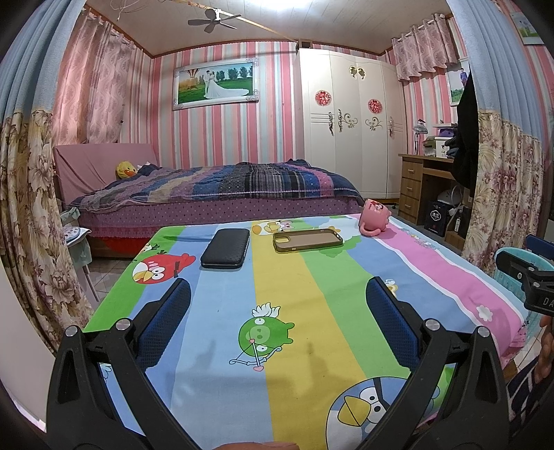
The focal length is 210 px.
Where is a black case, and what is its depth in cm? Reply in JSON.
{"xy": [225, 248], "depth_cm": 42.3}
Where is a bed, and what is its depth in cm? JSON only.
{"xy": [221, 194], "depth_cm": 120.4}
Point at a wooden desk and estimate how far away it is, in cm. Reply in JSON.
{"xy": [426, 183], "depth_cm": 181.7}
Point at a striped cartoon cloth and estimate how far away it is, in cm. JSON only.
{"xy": [277, 277], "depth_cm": 35.0}
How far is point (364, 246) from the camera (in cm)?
43.9
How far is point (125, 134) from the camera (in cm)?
216.3
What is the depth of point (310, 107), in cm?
237.8
